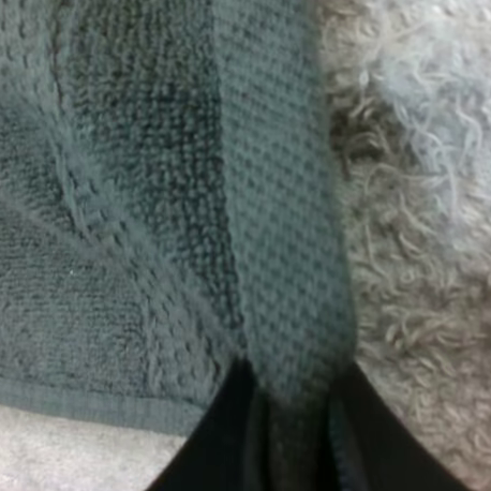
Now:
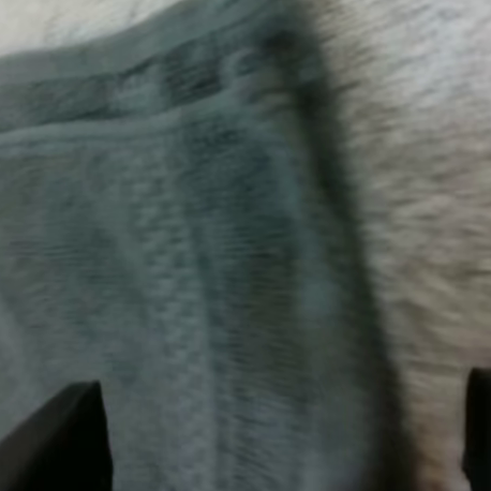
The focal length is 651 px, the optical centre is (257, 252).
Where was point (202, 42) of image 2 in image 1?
out of view
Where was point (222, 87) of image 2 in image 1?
out of view
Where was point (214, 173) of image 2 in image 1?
out of view
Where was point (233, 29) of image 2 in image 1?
out of view
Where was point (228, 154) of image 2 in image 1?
out of view
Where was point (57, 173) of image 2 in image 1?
out of view
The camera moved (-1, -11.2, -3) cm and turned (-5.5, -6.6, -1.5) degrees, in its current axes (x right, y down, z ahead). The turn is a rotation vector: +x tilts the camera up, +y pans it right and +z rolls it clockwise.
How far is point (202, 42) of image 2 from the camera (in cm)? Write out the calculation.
In image 1: out of view, so can't triangulate
Depth by eye ≈ 11.9 cm
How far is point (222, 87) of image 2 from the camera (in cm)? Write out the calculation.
In image 1: out of view, so can't triangulate
Depth by eye ≈ 12.0 cm
